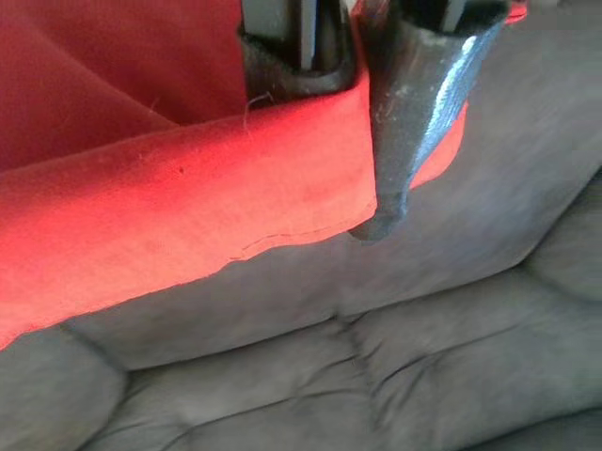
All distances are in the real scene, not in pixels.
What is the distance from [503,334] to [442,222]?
0.418m

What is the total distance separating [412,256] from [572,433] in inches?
22.26

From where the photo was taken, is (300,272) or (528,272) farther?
(528,272)

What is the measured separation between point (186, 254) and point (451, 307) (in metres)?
0.887

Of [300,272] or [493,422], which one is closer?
[300,272]

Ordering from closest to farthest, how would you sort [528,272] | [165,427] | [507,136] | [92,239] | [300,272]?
[92,239], [507,136], [300,272], [165,427], [528,272]

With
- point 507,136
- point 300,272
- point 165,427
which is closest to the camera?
point 507,136

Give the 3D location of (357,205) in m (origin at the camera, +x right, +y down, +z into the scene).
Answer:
(0.010, -0.005, 0.069)

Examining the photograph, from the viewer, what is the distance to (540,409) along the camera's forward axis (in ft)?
2.704

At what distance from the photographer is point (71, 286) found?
0.218 ft

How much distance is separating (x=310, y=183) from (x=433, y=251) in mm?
677

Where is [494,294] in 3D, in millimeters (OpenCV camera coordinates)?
(452, 151, 876)

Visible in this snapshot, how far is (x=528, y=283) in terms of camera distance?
35.23 inches

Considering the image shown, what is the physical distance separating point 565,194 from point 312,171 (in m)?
0.797

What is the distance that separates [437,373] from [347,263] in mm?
373

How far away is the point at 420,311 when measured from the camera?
2.808 feet

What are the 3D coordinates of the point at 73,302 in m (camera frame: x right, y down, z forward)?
(-0.044, 0.014, 0.070)

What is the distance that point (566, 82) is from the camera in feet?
1.718

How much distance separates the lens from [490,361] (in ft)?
2.727

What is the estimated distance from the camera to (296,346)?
32.41 inches

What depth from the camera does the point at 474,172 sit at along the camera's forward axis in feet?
1.820

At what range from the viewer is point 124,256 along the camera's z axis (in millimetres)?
64
